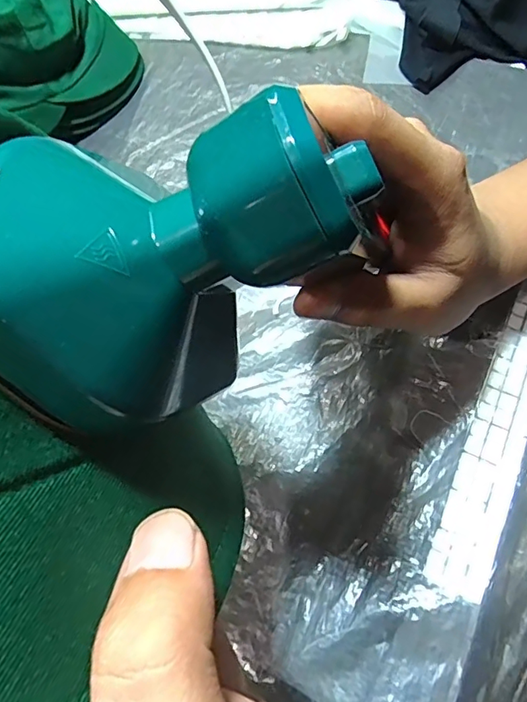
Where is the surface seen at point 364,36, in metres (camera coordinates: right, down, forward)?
(0.091, -0.282, 0.400)

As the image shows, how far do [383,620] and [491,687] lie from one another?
54mm

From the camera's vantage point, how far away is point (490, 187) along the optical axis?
0.232 metres

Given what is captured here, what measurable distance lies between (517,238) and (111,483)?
20.3 cm

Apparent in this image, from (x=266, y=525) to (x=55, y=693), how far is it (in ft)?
0.538

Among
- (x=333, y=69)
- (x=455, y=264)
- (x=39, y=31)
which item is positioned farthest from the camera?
(x=333, y=69)

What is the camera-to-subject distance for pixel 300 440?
0.268 metres

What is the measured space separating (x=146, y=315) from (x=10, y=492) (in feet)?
0.141

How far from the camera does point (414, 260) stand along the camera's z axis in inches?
7.08

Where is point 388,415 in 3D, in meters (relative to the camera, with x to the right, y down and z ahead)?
(0.070, 0.034, 0.264)

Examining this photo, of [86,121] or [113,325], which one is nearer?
[113,325]

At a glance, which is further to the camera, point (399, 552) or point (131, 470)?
point (399, 552)

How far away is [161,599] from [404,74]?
16.30 inches

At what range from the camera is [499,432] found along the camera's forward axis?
0.814 ft

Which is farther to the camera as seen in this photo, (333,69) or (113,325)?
(333,69)

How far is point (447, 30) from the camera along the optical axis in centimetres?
36.7

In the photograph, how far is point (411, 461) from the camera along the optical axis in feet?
0.829

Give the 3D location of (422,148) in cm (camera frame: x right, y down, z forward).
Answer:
(5.2, -6.6, 14.5)

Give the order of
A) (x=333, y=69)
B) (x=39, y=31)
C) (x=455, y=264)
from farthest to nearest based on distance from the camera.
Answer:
(x=333, y=69) → (x=39, y=31) → (x=455, y=264)

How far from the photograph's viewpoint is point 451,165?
155 millimetres

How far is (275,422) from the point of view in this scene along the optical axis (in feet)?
0.904

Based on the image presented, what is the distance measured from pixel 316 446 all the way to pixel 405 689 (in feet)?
0.356

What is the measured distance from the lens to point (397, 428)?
0.857 feet
